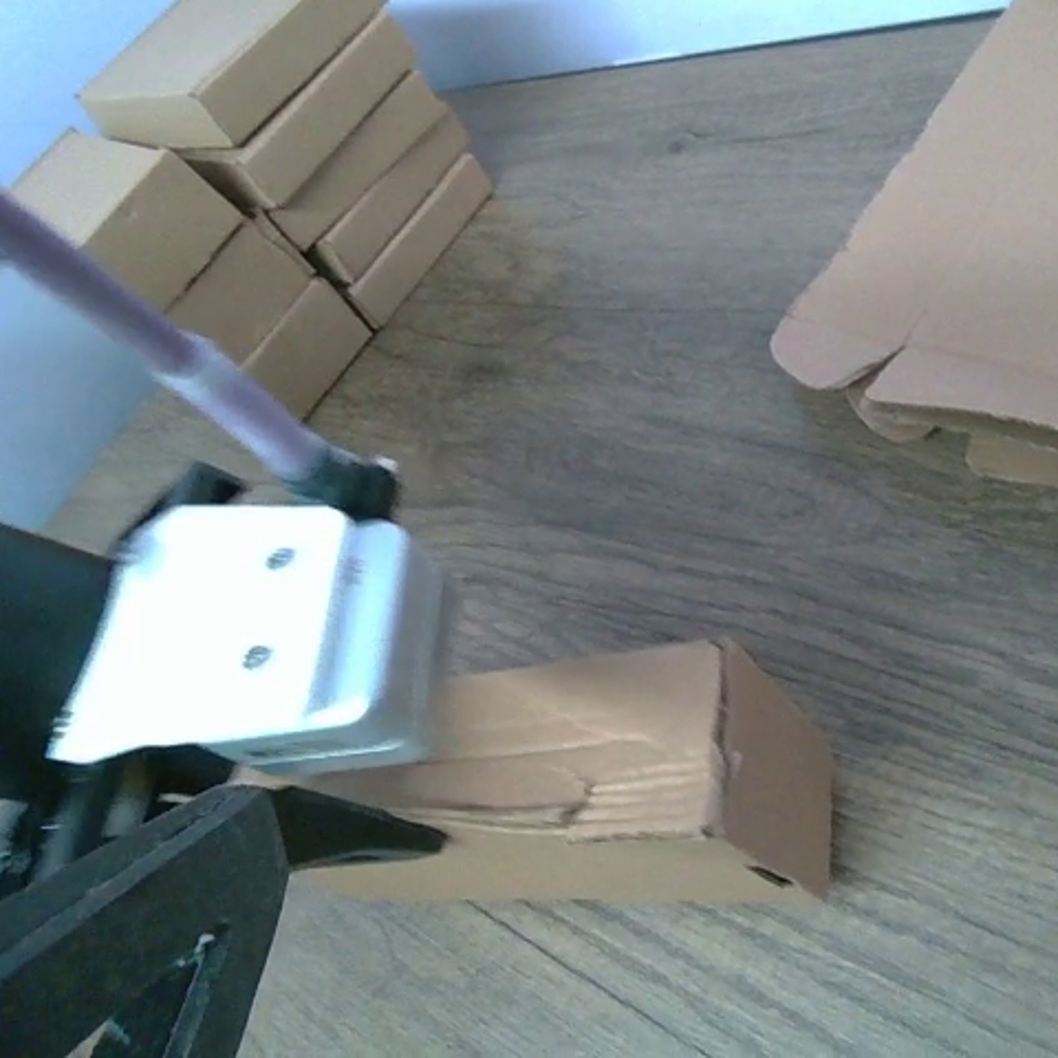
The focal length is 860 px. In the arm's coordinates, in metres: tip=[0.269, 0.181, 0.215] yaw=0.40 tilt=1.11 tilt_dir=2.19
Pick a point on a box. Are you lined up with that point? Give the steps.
Box: at (660, 772)
Where the gripper would land, going straight down: (947, 1031)
Gap right in the image ~ -0.044 m
Gap up in the image ~ 0.046 m
Image right, in the arm's axes = (cos(yaw), sin(yaw)) = (cos(0.40), sin(0.40)) = (0.921, 0.389)
Image up, in the arm's axes = (-sin(yaw), cos(yaw)) = (-0.389, 0.921)
Move = gap right * image right + gap up * image up = -0.044 * (0.921, 0.389) + 0.046 * (-0.389, 0.921) = (-0.058, 0.025) m
Goal = tip + move = (0.269, 0.181) + (-0.058, 0.025) = (0.211, 0.206) m
Distance to move = sqrt((-0.058)**2 + 0.025**2) = 0.063 m
Lined up (within 0.02 m)? 0.063 >= 0.02, so no
